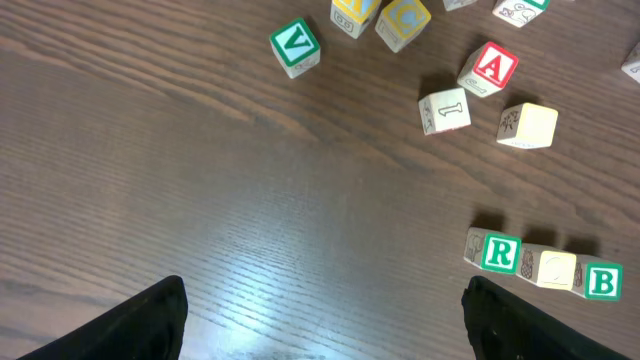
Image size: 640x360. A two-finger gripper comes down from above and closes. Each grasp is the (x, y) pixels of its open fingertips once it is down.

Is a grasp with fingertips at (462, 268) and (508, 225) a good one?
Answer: Yes

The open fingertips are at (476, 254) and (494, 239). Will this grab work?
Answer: No

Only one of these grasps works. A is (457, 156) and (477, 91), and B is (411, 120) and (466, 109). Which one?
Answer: B

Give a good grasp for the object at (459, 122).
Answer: [[428, 147], [447, 82]]

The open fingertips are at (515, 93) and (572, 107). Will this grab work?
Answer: No

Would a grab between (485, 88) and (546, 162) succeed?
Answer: No

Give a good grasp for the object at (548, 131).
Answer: [[476, 151], [555, 99]]

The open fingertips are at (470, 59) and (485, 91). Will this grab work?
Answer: No

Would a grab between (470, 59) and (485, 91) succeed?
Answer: No

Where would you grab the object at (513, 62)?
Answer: [[454, 58], [505, 89]]

